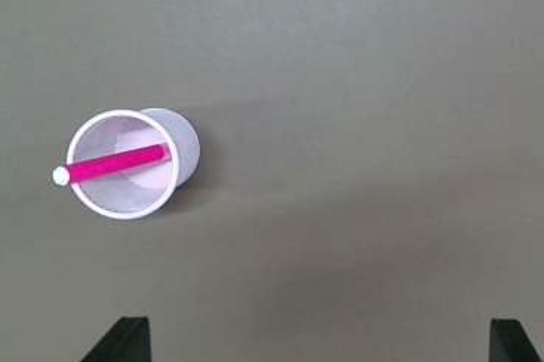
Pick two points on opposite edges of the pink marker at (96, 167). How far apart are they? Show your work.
Actual size ≈ 9.3 cm
Edges: (54, 178), (168, 149)
Size in pixels = sqrt((168 - 54)^2 + (178 - 149)^2) = 118 px
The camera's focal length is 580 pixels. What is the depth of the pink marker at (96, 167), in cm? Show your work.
Depth = focal length * actual size / size in pixels = 580 * 9.3 / 118 = 45.7 cm
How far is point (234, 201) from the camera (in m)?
0.570
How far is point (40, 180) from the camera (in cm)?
55.8
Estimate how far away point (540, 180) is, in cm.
58.5
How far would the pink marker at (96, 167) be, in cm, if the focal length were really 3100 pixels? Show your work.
Depth = focal length * actual size / size in pixels = 3100 * 9.3 / 118 = 244.3 cm
